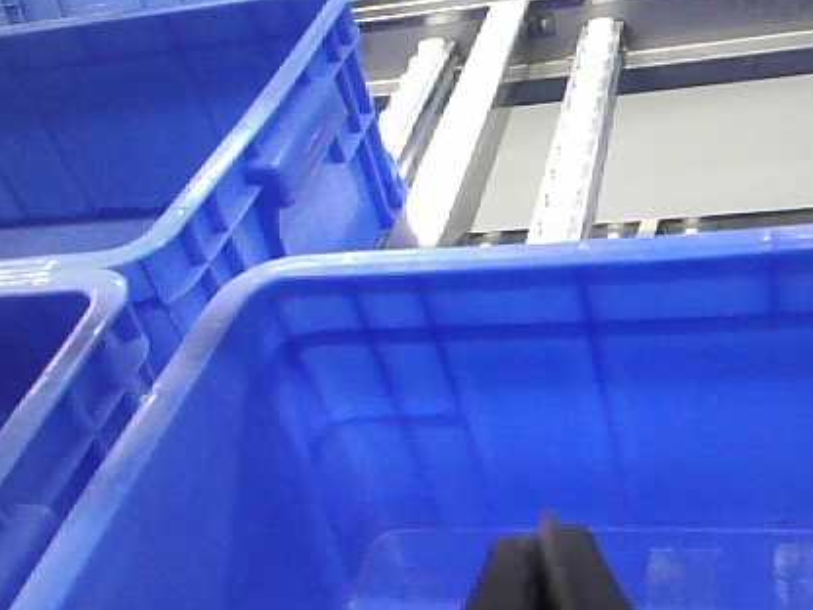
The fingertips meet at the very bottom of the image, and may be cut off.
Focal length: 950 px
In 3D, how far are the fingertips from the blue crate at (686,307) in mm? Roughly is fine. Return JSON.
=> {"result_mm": 248}
